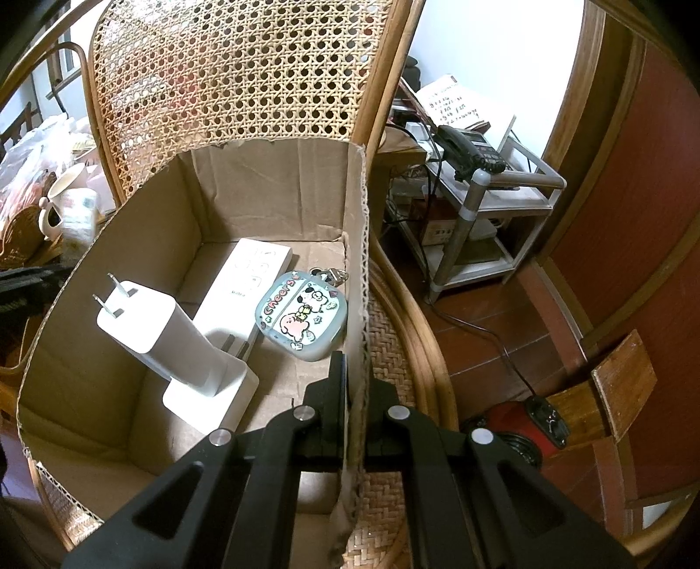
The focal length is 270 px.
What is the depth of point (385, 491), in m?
0.135
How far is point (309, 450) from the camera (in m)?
0.066
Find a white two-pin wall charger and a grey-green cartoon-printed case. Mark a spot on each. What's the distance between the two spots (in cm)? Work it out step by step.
White two-pin wall charger: pixel (162, 337), depth ~ 9.1 cm
Grey-green cartoon-printed case: pixel (302, 315), depth ~ 17.6 cm
Gap across the image ~ 4.6 cm
Depth gap = 17.6 - 9.1 = 8.5 cm
Total distance = sqrt(gap across the image**2 + depth gap**2) = sqrt(4.6**2 + 8.5**2) = 9.7 cm
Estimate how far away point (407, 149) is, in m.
0.397
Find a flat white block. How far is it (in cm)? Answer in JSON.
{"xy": [210, 390], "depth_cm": 13.4}
